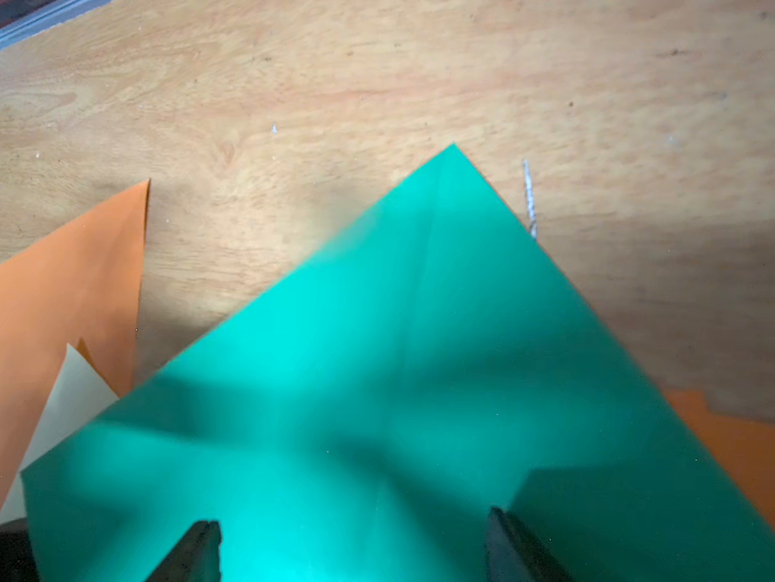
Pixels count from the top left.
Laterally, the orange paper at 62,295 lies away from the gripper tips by 158 millimeters to the left.
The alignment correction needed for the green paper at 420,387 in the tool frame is 19 millimeters to the right and 23 millimeters up.
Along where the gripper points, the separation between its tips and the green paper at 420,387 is 23 millimeters.
